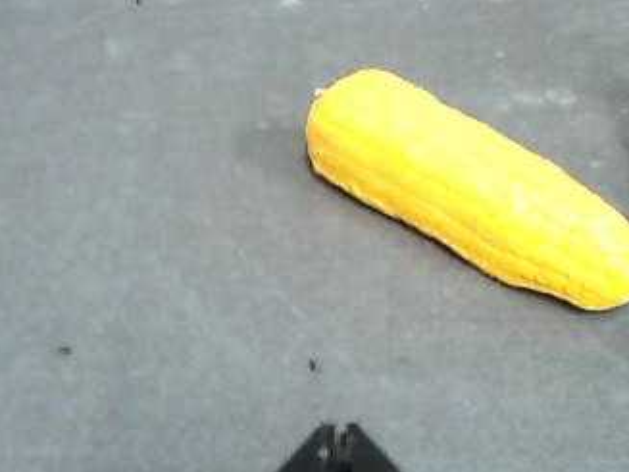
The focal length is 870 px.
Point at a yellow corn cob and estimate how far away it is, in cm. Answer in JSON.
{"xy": [397, 149], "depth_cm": 30.0}
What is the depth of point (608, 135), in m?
0.39
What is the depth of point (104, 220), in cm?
30.1
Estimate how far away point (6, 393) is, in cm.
23.9
